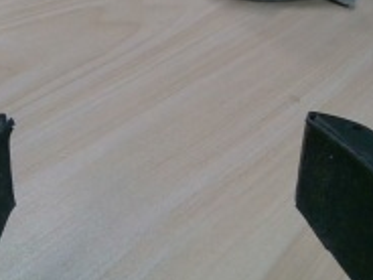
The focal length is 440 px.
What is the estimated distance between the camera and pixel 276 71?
0.874ft

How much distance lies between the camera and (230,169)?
8.09 inches

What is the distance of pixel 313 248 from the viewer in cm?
19.5

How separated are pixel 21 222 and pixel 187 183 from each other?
7.1 centimetres

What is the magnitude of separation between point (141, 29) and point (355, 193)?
0.182 metres

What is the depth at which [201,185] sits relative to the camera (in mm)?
193

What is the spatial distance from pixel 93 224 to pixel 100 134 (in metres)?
0.043

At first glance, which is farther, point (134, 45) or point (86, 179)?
point (134, 45)

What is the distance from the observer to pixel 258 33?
0.939 ft

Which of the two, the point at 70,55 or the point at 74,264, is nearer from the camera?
the point at 74,264

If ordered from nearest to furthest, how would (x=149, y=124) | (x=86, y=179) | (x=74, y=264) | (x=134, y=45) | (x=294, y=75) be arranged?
(x=74, y=264) → (x=86, y=179) → (x=149, y=124) → (x=134, y=45) → (x=294, y=75)

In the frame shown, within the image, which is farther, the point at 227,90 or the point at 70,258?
the point at 227,90

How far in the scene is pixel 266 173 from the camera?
0.212 metres

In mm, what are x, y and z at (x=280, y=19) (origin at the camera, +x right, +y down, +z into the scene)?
(63, -82, 307)

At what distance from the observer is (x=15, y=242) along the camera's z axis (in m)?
0.146

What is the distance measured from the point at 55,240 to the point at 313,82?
183 millimetres

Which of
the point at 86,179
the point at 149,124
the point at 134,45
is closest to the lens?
the point at 86,179

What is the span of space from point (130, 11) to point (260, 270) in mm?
157

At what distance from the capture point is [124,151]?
0.189 metres

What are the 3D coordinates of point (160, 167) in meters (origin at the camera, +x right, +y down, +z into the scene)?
(-0.011, 0.012, 0.191)

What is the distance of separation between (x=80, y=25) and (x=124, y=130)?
0.238 ft

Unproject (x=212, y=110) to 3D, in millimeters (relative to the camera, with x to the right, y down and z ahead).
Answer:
(12, -15, 225)

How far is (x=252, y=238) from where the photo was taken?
7.35 inches
